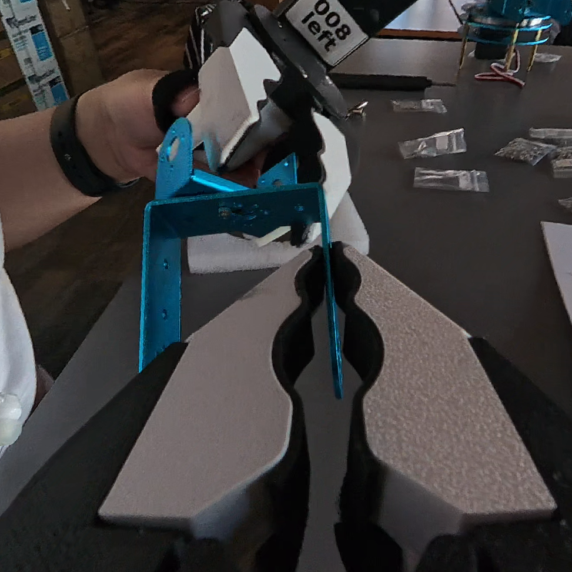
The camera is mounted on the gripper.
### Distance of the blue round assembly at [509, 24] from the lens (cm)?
around 56.8 cm

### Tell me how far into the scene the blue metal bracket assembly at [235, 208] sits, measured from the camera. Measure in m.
around 0.154 m

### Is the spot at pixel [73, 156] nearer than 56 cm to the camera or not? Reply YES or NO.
YES

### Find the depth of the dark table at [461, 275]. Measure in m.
around 0.293 m

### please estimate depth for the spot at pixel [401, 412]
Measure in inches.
around 3.1 in

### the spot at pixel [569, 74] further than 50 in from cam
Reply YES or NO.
NO

